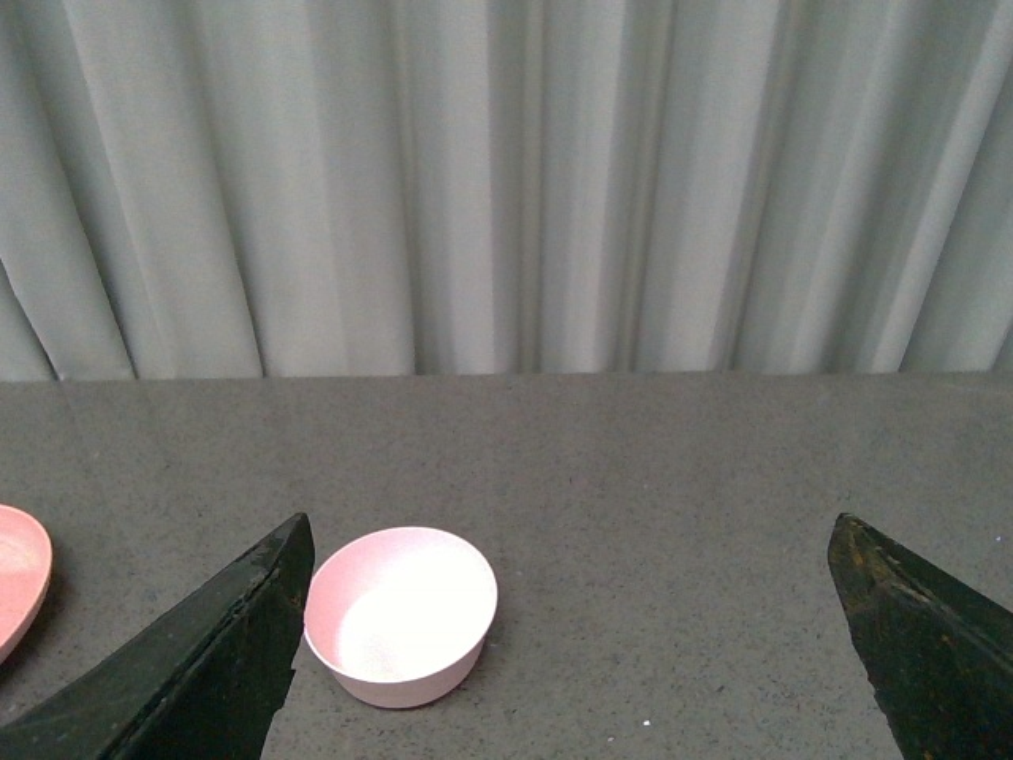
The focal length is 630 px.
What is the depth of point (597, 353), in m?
0.75
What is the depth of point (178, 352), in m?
0.68
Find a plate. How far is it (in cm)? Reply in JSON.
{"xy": [18, 577], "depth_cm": 45.3}
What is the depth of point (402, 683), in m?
0.35
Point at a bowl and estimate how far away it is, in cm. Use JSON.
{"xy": [399, 613], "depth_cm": 43.8}
